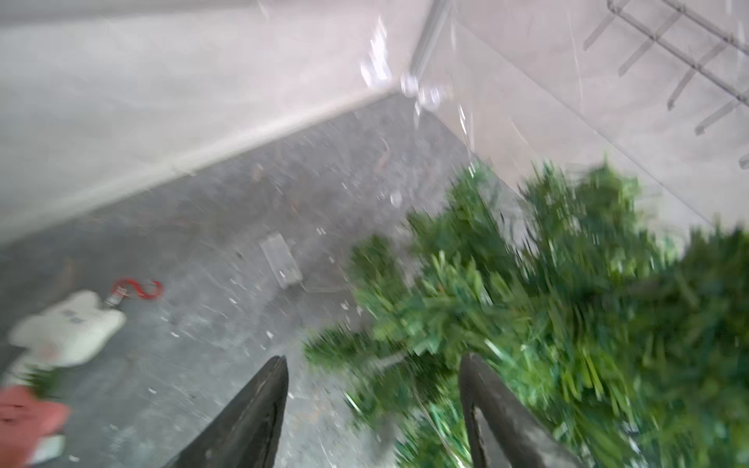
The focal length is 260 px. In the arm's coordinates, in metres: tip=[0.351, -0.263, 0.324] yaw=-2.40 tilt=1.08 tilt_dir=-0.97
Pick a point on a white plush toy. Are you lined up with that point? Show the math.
White plush toy: at (63, 335)
Where the gripper would land if lowered vertically: (316, 402)
Offset right in the image: about -0.275 m
Offset up in the image: about 0.054 m
Image right, in the arm's axes = (cos(yaw), sin(yaw)) = (cos(-2.40), sin(-2.40)) = (-0.737, -0.675)
Image up, in the arm's axes = (-sin(yaw), cos(yaw)) = (0.675, -0.737)
Move = offset right * image right + offset up * image up = -0.275 * (-0.737, -0.675) + 0.054 * (0.675, -0.737) = (0.239, 0.146) m
New position = tip + move = (0.351, -0.263) + (0.239, 0.146) = (0.590, -0.117) m
Distance to move = sqrt(0.239^2 + 0.146^2) = 0.280 m
Lined up (within 0.02 m)? 0.280 >= 0.02, so no
